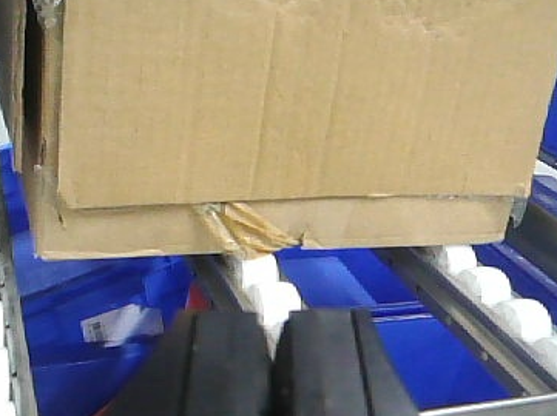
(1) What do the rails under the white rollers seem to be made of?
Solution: The rails seem to be made of metal.
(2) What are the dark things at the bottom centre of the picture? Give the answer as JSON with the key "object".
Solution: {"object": "gripper fingers"}
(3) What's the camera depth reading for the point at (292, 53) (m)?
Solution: 0.399 m.
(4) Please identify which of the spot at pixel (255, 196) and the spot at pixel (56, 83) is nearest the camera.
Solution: The spot at pixel (56, 83).
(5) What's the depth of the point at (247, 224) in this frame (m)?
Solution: 0.436 m.
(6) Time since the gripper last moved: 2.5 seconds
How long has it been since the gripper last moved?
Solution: It has been 2.5 seconds since the gripper last moved.
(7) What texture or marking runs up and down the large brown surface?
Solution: Faint vertical ridges and creases
